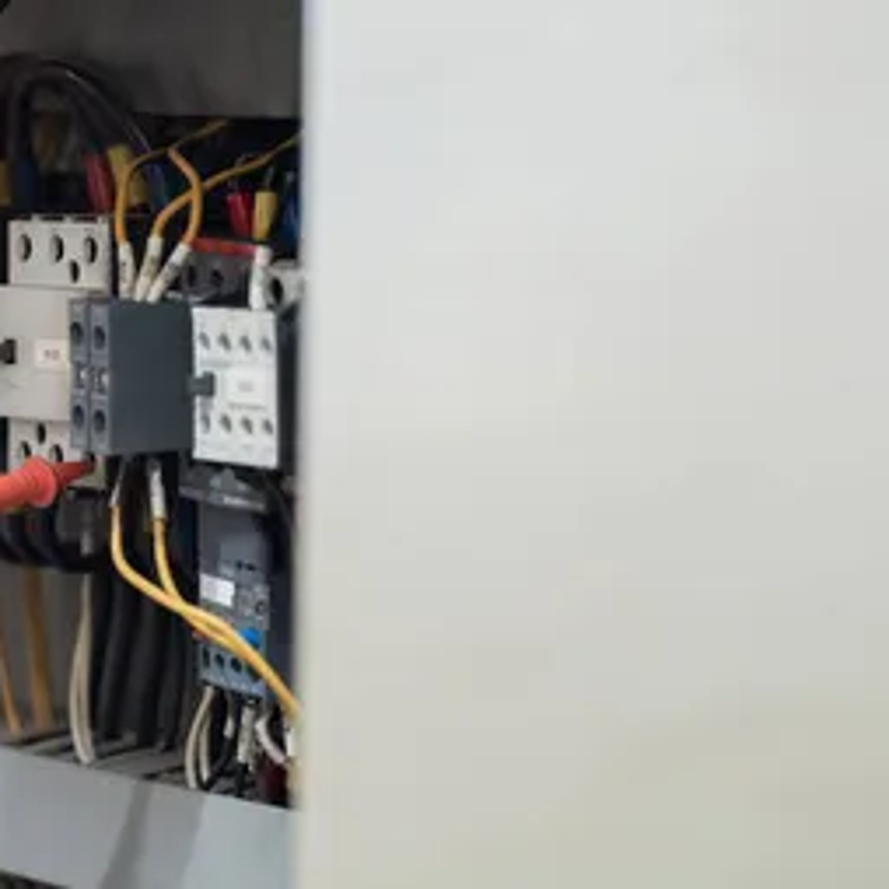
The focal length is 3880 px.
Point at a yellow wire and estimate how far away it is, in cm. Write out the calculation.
Position in the image: (194, 610)
Edges: (110, 526), (299, 712)
Span in pixels = √((299 − 110)² + (712 − 526)²) = 265 px
True span ≈ 9.1 cm
Depth = focal length × true span ÷ span in pixels = 3880 × 9.1 ÷ 265 = 133.2 cm
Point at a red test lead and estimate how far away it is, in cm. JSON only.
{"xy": [22, 488], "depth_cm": 131.9}
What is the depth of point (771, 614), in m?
1.059
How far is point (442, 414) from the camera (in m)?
1.080
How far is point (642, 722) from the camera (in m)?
1.070
